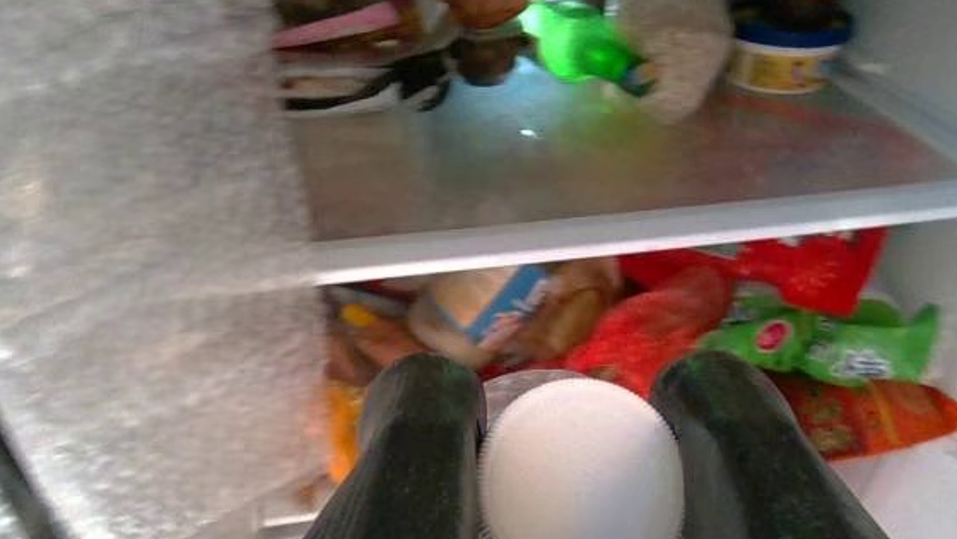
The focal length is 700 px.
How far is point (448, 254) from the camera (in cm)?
39.4
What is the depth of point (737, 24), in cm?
59.1
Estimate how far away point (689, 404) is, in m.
0.09
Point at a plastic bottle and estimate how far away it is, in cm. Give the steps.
Pixel: (580, 47)
Edges: (559, 78), (612, 24)
Size in pixels = √((612 - 559)² + (78 - 24)²) = 76 px
Physical size ≈ 6.4 cm
Depth = focal length · physical size / size in pixels = 700 · 6.4 / 76 = 58.9 cm
